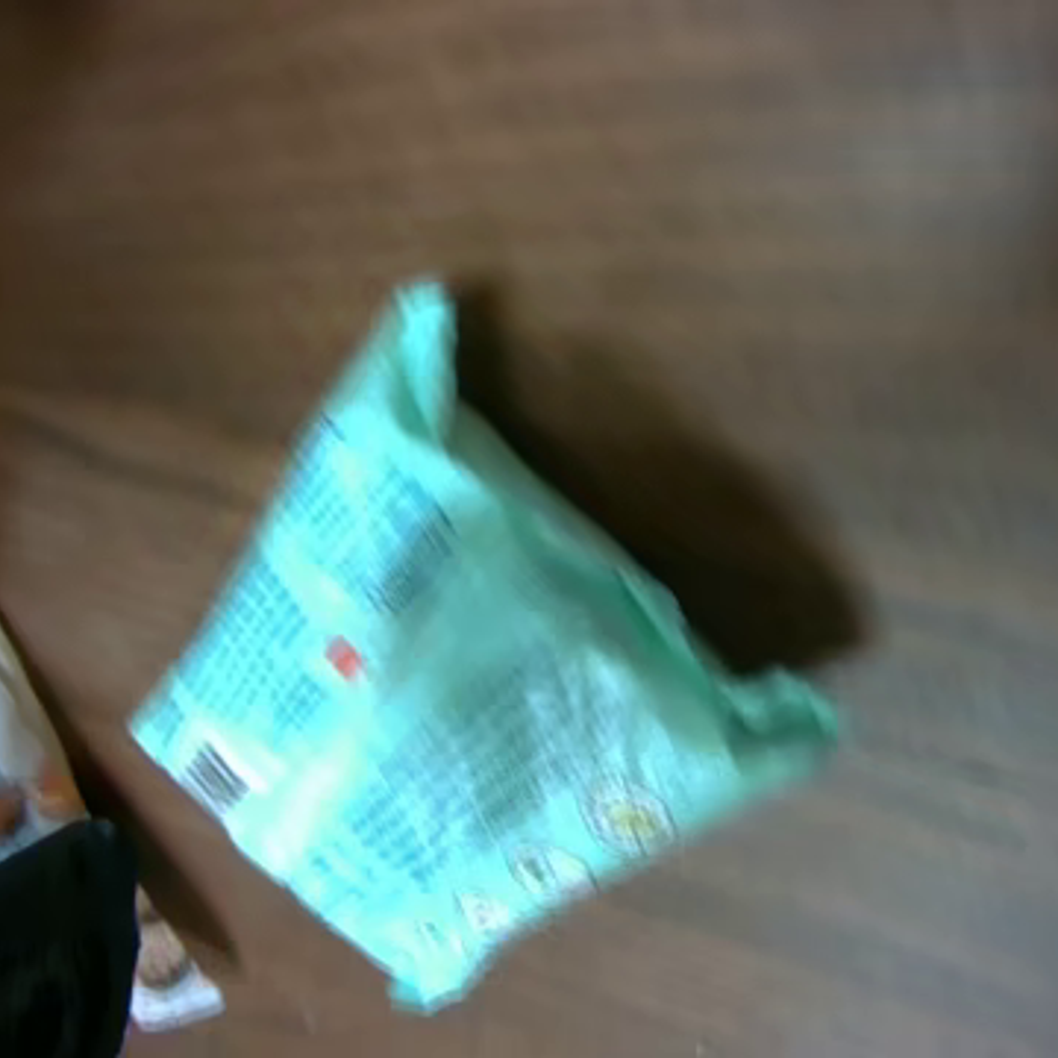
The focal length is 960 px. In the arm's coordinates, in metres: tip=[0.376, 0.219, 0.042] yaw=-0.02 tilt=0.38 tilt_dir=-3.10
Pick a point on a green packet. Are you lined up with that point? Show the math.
Green packet: pixel (451, 721)
Spot straight below the gripper: (731, 703)
Gap right in the image ≈ -0.039 m
Gap up in the image ≈ -0.011 m
Image right, in the arm's axes = (cos(yaw), sin(yaw)) = (cos(-0.02), sin(-0.02)) = (1.000, -0.020)
Image up, in the arm's axes = (-sin(yaw), cos(yaw)) = (0.020, 1.000)
Move = gap right × image right + gap up × image up = -0.039 × (1.000, -0.020) + (-0.011) × (0.020, 1.000) = (-0.039, -0.010) m
Goal = tip + move = (0.376, 0.219) + (-0.039, -0.010) = (0.337, 0.209) m
Distance to move = √((-0.039)² + (-0.010)²) = 0.040 m
Lined up (within 0.02 m)? 0.040 ≥ 0.02, so no
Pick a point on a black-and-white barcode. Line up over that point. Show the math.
Black-and-white barcode: pixel (216, 783)
Spot straight below the gripper: (731, 703)
Gap right in the image ≈ -0.093 m
Gap up in the image ≈ -0.043 m
Image right, in the arm's axes = (cos(yaw), sin(yaw)) = (cos(-0.02), sin(-0.02)) = (1.000, -0.020)
Image up, in the arm's axes = (-sin(yaw), cos(yaw)) = (0.020, 1.000)
Move = gap right × image right + gap up × image up = -0.093 × (1.000, -0.020) + (-0.043) × (0.020, 1.000) = (-0.094, -0.041) m
Goal = tip + move = (0.376, 0.219) + (-0.094, -0.041) = (0.282, 0.178) m
Distance to move = √((-0.094)² + (-0.041)²) = 0.103 m
Lined up before the move (within 0.02 m)? 0.103 ≥ 0.02, so no
